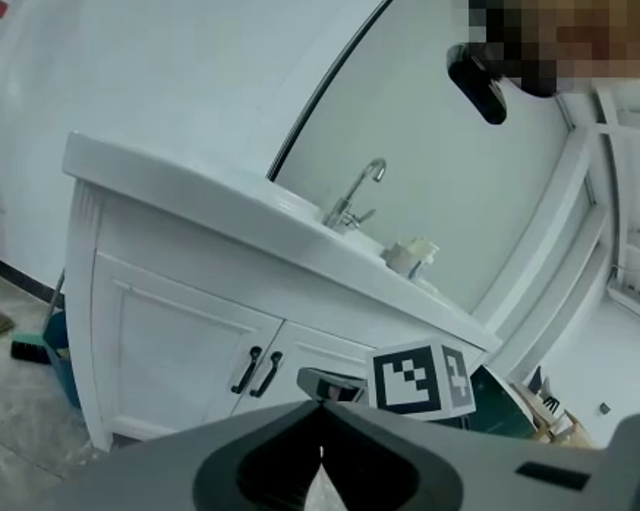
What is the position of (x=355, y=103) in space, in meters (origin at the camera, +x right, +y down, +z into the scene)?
(0.136, -0.599, 0.800)

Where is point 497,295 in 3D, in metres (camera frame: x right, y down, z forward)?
(1.218, 0.227, 1.271)

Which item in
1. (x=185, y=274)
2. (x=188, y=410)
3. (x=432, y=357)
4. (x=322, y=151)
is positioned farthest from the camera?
(x=322, y=151)

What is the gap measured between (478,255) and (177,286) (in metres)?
1.492

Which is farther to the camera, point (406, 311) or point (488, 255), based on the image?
point (488, 255)

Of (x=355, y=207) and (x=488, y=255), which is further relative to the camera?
(x=488, y=255)

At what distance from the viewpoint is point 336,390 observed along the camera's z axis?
20.0 centimetres

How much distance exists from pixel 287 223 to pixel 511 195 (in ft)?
5.068

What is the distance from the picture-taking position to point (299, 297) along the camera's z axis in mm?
317

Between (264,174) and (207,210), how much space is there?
1.694ft

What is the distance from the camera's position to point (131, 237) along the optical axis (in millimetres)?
229

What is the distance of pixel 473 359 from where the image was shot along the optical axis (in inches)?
20.42

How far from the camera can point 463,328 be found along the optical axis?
433 millimetres

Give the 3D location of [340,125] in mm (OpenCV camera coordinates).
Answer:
(79, -506, 817)

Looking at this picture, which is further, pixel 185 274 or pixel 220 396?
pixel 220 396

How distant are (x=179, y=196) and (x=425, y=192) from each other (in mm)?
1030

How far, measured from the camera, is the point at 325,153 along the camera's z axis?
0.836 meters

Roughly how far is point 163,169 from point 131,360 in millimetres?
323

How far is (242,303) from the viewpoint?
0.298 metres

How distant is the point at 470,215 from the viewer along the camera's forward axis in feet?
3.582

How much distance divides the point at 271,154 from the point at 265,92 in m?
0.195

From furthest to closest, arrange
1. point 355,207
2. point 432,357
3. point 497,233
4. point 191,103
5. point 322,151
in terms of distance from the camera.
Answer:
1. point 497,233
2. point 355,207
3. point 322,151
4. point 191,103
5. point 432,357

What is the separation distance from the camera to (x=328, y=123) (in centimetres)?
80.6
